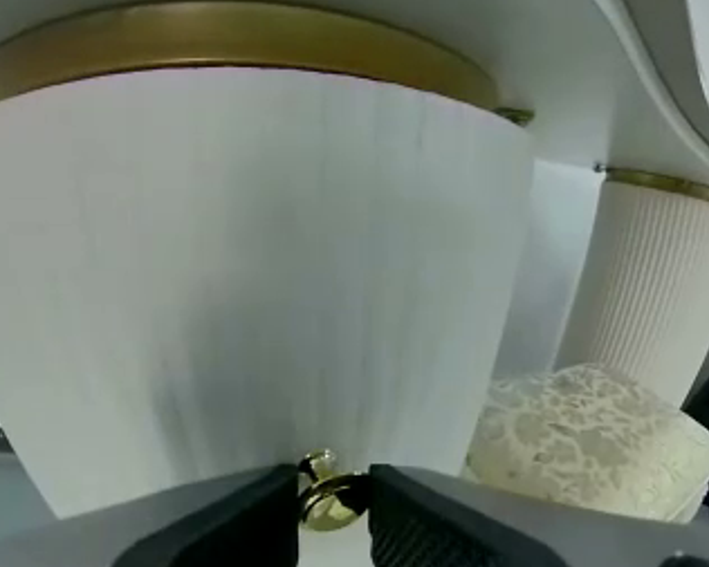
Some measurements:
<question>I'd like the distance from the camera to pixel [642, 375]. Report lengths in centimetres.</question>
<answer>Approximately 47 centimetres.</answer>
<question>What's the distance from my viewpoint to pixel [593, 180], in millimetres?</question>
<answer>Approximately 616 millimetres.</answer>
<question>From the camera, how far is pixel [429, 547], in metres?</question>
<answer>Approximately 0.07 metres.</answer>
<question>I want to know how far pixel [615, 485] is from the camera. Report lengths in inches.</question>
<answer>Approximately 10 inches.</answer>
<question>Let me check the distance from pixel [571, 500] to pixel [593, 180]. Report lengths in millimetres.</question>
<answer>Approximately 626 millimetres.</answer>
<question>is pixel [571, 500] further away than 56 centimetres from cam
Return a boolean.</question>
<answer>False</answer>
